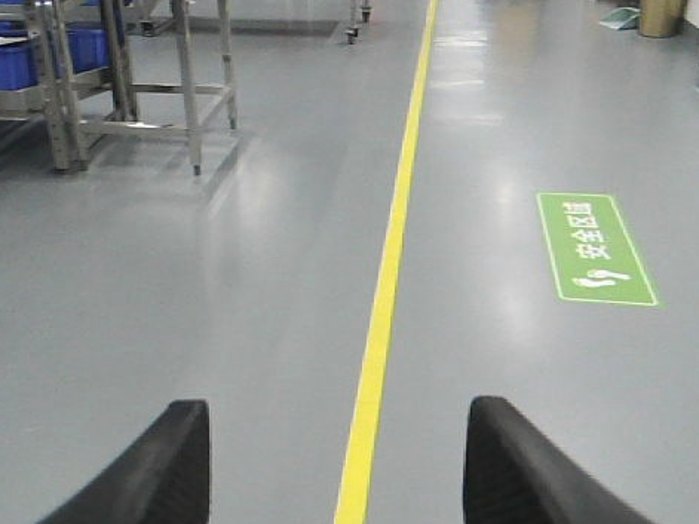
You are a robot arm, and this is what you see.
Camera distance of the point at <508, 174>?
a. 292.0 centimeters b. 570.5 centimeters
a.
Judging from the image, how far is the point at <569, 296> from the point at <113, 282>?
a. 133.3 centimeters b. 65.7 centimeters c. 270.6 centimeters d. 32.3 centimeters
a.
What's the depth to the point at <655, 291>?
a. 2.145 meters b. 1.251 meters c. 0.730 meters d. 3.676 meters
a.
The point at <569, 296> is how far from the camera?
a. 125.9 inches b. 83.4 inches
b.
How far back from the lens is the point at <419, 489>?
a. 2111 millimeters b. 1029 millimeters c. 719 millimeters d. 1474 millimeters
d.
